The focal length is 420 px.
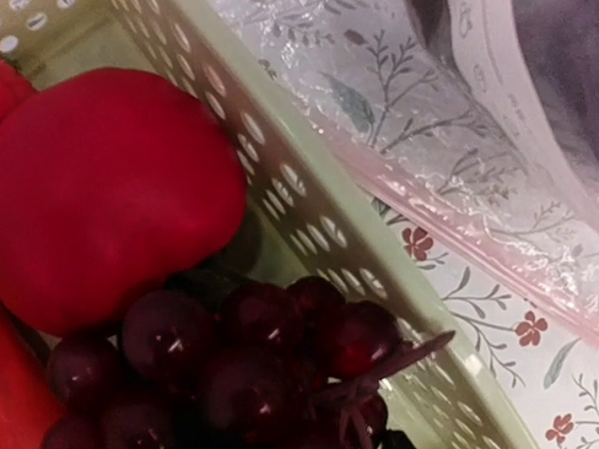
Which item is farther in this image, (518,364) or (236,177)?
(518,364)

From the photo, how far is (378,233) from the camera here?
8.0cm

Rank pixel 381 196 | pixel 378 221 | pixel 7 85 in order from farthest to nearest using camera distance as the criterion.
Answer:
pixel 381 196, pixel 7 85, pixel 378 221

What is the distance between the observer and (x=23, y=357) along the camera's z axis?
12.0 centimetres

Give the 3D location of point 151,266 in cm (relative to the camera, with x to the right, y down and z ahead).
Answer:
(-3.3, 0.9, 8.8)

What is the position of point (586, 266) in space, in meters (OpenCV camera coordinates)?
(0.146, 0.021, 0.178)

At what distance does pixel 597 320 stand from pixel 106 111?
232 mm

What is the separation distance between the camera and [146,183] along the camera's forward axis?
85 millimetres

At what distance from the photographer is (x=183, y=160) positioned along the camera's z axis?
0.090 metres

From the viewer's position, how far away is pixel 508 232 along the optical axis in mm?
173

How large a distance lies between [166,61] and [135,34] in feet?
0.104

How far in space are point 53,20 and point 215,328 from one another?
144 mm

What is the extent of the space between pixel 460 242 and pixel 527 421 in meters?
0.098

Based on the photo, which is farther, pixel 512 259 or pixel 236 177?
pixel 512 259

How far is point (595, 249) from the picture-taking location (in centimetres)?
18.0

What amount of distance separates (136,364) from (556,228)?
0.188 meters

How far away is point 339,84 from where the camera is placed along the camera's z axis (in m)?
0.169

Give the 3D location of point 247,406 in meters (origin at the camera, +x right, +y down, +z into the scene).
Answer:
(-0.010, 0.033, 0.071)

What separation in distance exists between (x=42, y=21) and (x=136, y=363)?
142mm

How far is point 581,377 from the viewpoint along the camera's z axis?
0.570 ft

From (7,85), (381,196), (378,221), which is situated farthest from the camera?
(381,196)

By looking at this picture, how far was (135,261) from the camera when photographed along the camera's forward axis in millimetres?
86

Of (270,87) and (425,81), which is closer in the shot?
(270,87)
